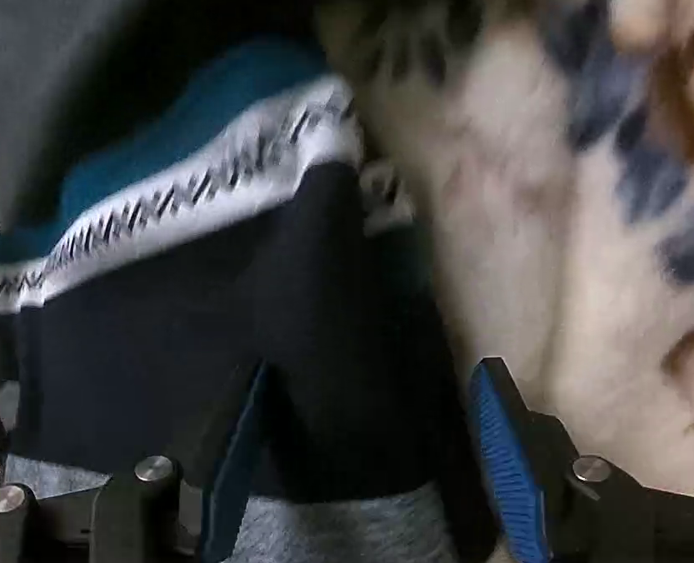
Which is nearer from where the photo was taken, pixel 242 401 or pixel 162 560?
pixel 162 560

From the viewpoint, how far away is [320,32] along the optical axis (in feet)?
0.499

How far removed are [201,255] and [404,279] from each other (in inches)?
2.28

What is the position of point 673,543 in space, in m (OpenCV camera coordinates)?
(0.051, 0.043, 0.062)

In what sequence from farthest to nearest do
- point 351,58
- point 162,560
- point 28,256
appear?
point 28,256 > point 351,58 > point 162,560

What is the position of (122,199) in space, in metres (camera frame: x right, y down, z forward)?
(-0.075, -0.026, 0.158)

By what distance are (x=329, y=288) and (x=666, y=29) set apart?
0.348 feet

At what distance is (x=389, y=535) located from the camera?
0.107m

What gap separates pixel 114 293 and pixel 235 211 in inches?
2.45

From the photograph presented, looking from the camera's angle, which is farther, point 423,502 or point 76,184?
point 76,184

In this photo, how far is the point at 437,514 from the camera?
113mm

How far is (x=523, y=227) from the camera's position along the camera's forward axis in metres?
0.131

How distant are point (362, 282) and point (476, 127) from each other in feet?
0.176

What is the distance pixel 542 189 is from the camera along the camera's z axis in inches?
4.98

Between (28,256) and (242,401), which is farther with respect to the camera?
(28,256)

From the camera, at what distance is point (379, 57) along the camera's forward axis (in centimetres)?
14.4

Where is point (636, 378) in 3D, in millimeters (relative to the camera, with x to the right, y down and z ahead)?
(78, 28, 123)

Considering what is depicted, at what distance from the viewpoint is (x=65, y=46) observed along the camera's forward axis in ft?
0.469

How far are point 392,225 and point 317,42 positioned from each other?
57 millimetres

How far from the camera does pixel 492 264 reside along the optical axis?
0.137m

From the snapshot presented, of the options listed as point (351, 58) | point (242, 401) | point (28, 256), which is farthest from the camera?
point (28, 256)

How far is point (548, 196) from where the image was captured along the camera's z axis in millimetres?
126

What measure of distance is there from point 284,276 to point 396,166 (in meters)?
0.049
